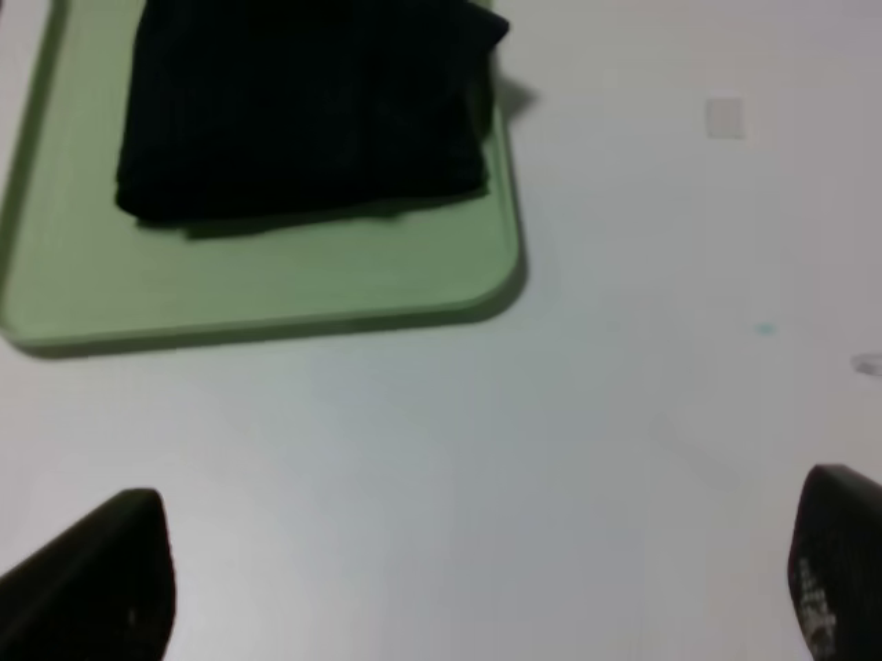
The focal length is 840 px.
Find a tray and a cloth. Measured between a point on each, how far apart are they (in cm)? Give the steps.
Tray: at (93, 282), depth ≈ 41.4 cm
Cloth: at (273, 106), depth ≈ 40.3 cm
Difference in the image plane ≈ 12.3 cm
Depth difference = 41.4 − 40.3 = 1.1 cm
Distance = √(difference in the image plane² + depth difference²) = √(12.3² + 1.1²) = 12.3 cm
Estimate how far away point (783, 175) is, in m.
0.438
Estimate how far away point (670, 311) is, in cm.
40.0
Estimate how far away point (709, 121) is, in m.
0.457
